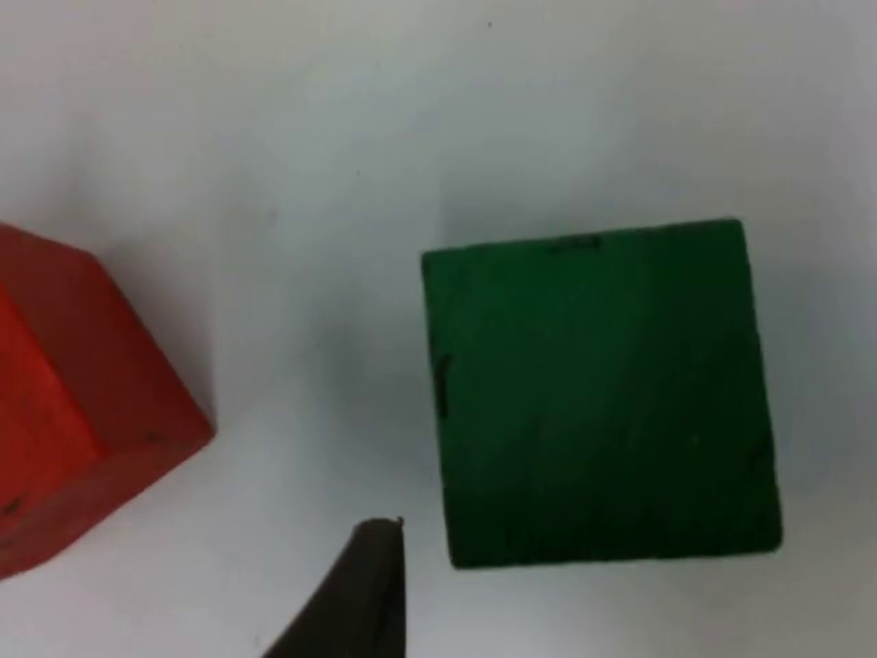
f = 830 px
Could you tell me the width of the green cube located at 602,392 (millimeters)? Looks like 47 millimeters.
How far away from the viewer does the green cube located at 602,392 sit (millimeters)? Maybe 121 millimeters.
